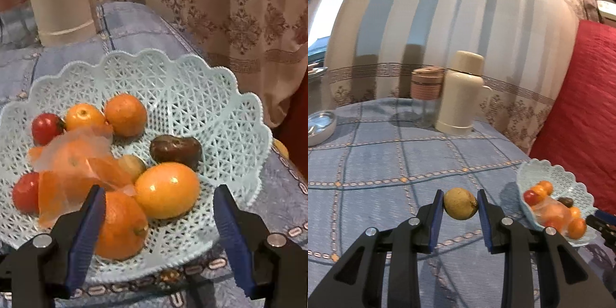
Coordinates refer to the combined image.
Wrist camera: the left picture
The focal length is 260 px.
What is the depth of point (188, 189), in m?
0.161
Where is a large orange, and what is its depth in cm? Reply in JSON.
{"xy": [120, 226], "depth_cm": 12.7}
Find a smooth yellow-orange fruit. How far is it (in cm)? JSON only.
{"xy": [166, 190], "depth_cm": 15.7}
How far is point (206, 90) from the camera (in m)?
0.231
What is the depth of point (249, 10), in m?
0.676
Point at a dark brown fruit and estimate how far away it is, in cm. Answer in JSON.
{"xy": [175, 150], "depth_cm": 18.5}
